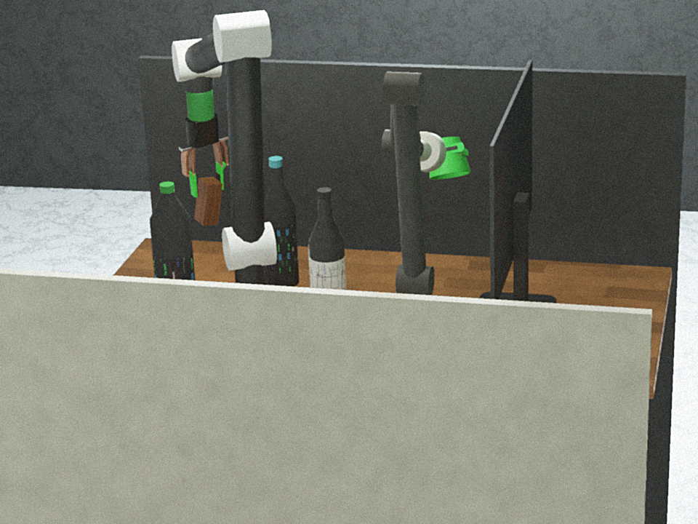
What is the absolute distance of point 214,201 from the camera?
4.09 metres

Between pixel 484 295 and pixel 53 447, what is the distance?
1.03 m

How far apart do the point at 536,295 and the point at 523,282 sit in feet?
0.51

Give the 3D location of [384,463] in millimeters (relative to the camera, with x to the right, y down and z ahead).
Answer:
(67, 373, 3175)

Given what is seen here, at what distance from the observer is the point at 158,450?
3281mm

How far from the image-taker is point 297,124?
4081 mm

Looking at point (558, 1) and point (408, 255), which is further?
point (558, 1)

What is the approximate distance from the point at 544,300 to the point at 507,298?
0.08 m

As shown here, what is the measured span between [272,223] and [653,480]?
3.919 ft

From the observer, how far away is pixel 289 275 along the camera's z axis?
387.6cm

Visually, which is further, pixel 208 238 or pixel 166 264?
pixel 208 238

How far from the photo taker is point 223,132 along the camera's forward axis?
413.4 centimetres

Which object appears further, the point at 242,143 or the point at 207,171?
the point at 207,171

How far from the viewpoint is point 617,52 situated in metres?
6.49

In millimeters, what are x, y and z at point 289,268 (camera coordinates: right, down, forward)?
(-134, 16, 3870)

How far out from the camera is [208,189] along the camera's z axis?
406.3 centimetres

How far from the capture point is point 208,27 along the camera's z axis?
266.71 inches
